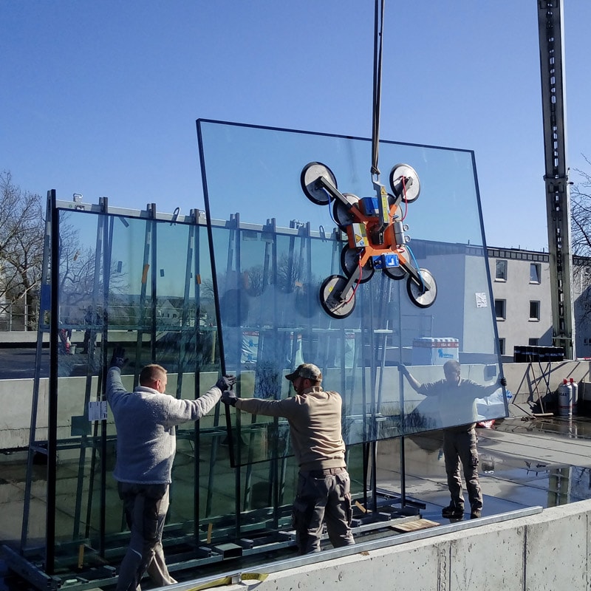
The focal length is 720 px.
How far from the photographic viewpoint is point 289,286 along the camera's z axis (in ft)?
18.9

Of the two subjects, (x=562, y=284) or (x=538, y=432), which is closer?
(x=538, y=432)

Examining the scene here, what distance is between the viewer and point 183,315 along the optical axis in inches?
265

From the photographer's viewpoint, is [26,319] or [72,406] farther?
[26,319]

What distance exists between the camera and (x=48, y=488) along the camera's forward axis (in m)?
5.55

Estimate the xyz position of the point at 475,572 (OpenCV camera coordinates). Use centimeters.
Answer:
(115, 178, 462)

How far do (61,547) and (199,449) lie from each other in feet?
4.61

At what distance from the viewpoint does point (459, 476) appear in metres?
8.10

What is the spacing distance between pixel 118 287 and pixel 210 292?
898 millimetres

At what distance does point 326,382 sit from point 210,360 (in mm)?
1355

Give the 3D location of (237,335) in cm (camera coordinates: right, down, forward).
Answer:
(-42, 29, 528)

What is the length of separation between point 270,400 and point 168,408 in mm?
843

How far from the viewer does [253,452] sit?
5480 millimetres

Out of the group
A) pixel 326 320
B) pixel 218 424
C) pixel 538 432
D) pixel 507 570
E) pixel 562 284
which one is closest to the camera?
pixel 507 570

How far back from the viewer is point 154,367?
16.4 feet

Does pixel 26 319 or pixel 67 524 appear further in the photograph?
pixel 26 319

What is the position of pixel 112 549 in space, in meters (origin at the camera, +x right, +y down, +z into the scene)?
(-1.53, 2.13, 6.05)

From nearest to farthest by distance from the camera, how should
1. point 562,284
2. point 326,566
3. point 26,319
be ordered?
point 326,566 → point 562,284 → point 26,319

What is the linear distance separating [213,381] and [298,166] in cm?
229

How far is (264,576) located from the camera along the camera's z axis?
372 centimetres

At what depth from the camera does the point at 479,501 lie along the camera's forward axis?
796 centimetres

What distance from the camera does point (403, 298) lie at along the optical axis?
651cm

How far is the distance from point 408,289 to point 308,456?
1953 millimetres
